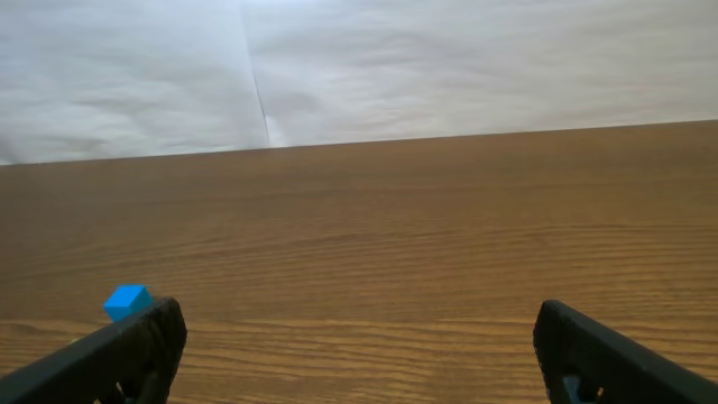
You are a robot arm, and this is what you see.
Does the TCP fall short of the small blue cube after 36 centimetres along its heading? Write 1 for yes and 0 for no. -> 0
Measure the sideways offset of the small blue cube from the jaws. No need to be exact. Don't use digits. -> Left by twenty-one centimetres
